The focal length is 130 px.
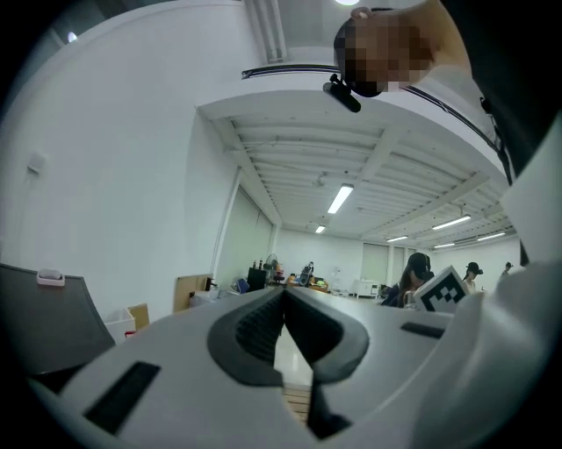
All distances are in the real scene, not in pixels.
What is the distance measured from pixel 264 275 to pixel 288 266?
3073 mm

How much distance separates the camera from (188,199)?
43.91 inches

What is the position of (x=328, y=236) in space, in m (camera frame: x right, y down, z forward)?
(2.063, 0.571, 5.596)

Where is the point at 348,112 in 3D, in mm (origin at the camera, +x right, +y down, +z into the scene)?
(535, -892, 817)

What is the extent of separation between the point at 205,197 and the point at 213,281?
1076 mm

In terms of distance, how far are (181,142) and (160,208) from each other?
0.59 meters

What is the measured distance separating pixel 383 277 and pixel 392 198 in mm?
4732

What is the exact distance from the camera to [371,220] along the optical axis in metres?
3.57

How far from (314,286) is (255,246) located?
111.87 inches

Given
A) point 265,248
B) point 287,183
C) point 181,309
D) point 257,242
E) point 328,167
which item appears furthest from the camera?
point 265,248

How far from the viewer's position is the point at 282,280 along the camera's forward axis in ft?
16.24

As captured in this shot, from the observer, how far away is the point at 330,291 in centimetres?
458.8

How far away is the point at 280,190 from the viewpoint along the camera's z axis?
9.621 ft

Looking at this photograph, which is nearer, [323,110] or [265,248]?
[323,110]

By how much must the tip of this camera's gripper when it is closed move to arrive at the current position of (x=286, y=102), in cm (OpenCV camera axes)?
(3.3, -101.9, 72.8)

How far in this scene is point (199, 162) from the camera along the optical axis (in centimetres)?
116.2

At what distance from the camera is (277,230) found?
17.630 ft

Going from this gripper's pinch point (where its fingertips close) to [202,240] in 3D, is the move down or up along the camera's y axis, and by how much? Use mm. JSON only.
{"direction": "down", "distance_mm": 148}

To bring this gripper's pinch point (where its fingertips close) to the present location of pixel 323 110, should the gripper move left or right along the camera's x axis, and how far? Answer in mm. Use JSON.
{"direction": "right", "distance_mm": 328}

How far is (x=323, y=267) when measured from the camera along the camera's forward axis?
17.283 feet

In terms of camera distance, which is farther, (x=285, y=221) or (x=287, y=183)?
(x=285, y=221)

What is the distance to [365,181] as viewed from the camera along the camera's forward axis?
1.66 meters

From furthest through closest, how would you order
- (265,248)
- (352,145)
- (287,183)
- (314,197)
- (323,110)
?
(265,248) > (314,197) > (287,183) > (352,145) > (323,110)

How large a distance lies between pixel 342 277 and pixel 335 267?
52.8 cm

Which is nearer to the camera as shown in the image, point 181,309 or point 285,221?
point 181,309

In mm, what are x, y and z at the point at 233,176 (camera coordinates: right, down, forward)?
(-714, -691, 1840)

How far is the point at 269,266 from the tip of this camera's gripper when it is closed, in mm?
3234
